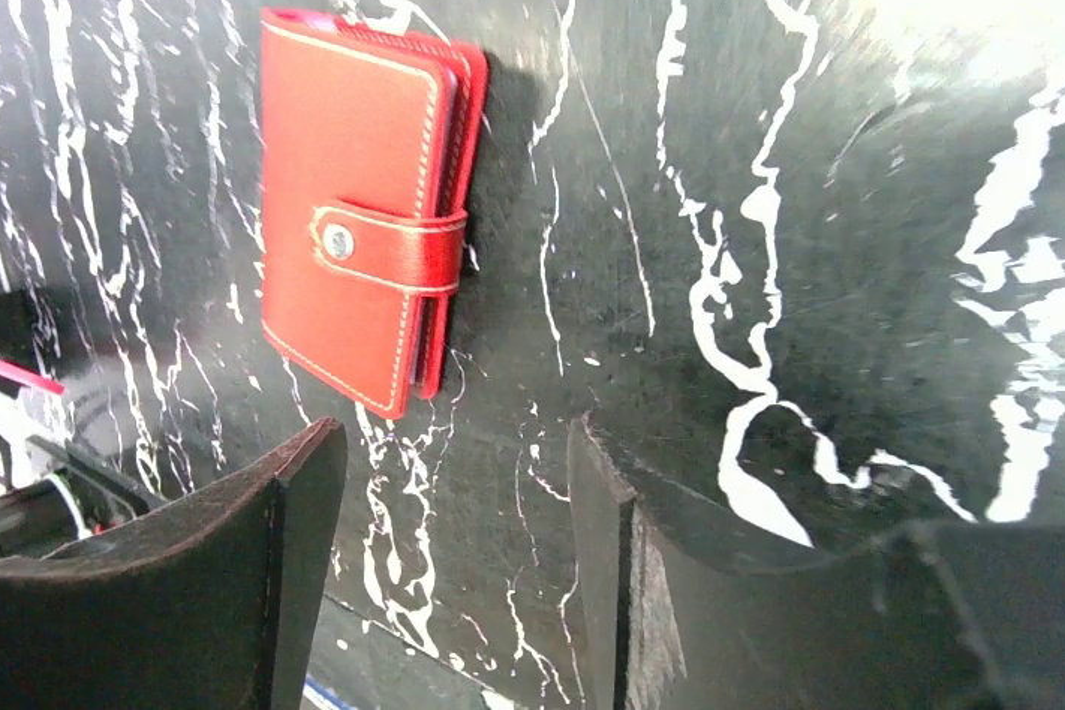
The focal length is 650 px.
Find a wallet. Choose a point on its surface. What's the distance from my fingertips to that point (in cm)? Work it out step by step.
Where the fingertips would meet: at (453, 434), depth ≈ 14.9 cm
Wallet: at (373, 95), depth ≈ 16.3 cm
Forward = object depth - fingertip depth = 16.3 - 14.9 = 1.4 cm
Right of the fingertips ≈ -2.1 cm
Down from the fingertips ≈ -8.4 cm
Total distance = √(forward² + right² + down²) = √(1.4² + (-2.1)² + (-8.4)²) = 8.8 cm
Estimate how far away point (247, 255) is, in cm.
25.7
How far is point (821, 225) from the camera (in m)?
0.129
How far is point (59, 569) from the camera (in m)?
0.062
